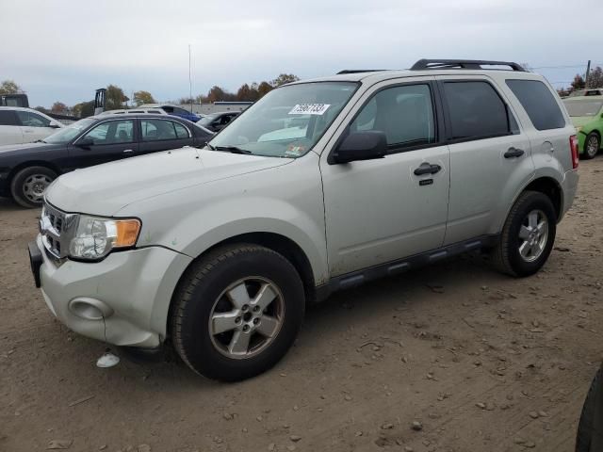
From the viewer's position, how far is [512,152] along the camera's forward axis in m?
4.11

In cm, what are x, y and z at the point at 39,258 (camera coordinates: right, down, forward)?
(-153, 19, 294)

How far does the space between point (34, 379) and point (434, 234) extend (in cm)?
284

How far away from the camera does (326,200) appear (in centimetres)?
312

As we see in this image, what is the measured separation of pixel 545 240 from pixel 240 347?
10.3 ft

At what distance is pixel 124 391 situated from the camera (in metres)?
2.96

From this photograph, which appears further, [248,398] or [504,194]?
[504,194]

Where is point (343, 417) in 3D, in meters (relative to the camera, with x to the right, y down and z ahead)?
(0.22, 1.01, 2.65)

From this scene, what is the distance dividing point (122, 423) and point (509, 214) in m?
3.32

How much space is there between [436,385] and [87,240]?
6.86ft

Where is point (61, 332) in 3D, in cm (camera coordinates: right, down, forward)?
(-173, 77, 365)

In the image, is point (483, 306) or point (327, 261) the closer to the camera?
point (327, 261)

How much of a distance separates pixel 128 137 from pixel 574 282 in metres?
7.18

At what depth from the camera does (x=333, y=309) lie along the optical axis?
4.02 m

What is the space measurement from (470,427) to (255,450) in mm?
1080

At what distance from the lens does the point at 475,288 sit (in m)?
4.38

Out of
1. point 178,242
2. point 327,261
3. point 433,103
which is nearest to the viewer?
point 178,242

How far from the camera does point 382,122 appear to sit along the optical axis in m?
3.53

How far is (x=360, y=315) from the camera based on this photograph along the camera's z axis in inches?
153

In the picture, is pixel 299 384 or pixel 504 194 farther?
pixel 504 194

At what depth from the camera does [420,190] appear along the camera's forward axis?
3.57 metres

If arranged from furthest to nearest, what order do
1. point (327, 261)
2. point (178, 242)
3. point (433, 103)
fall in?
point (433, 103) → point (327, 261) → point (178, 242)

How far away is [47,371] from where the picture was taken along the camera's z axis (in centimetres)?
316
